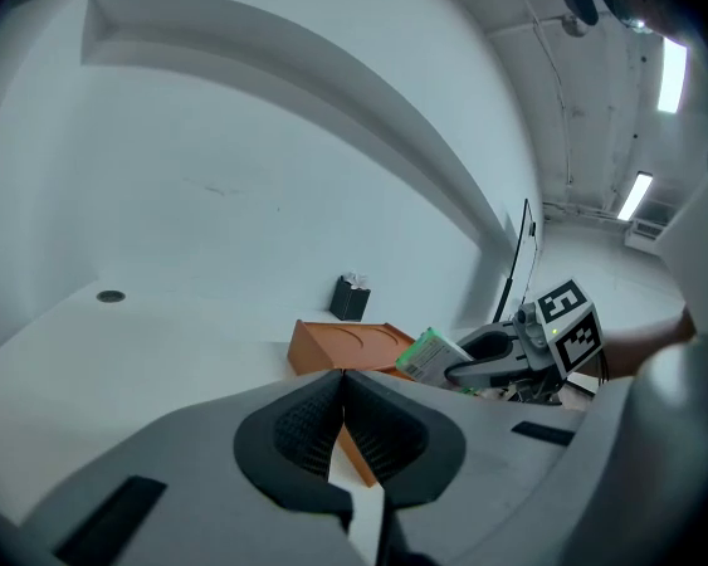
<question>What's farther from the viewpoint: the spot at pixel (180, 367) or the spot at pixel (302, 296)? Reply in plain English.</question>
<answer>The spot at pixel (302, 296), by depth.</answer>
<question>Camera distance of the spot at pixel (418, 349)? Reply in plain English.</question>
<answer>Estimated at 23.3 cm.</answer>
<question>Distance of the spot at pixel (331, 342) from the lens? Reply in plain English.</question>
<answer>I'd estimate 38.3 cm.</answer>
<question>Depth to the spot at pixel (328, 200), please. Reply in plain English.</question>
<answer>68.4 cm, roughly.</answer>
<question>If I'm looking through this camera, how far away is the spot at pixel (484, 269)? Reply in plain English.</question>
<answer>Depth: 184.0 cm.</answer>
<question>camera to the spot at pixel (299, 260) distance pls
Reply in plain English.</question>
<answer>Its depth is about 68.3 cm.</answer>
